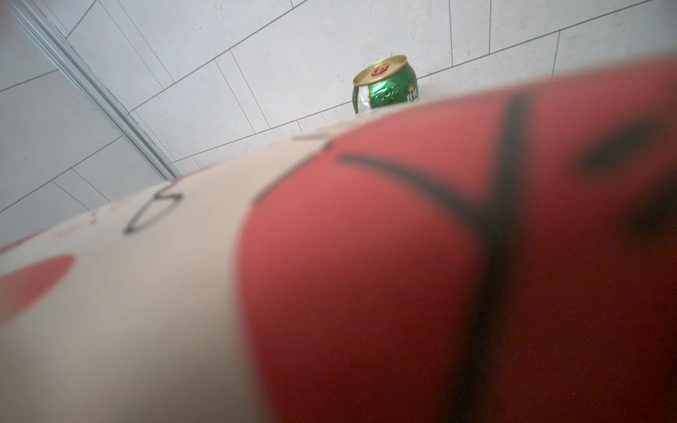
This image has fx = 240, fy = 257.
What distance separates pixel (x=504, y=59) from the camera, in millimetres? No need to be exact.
267mm

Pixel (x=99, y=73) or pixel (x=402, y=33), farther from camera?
pixel (x=99, y=73)

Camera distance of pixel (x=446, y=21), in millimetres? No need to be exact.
261mm

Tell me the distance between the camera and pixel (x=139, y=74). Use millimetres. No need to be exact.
440mm

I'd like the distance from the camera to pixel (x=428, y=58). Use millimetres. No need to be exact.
289mm

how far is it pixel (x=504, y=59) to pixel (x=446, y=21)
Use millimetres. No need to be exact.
77mm

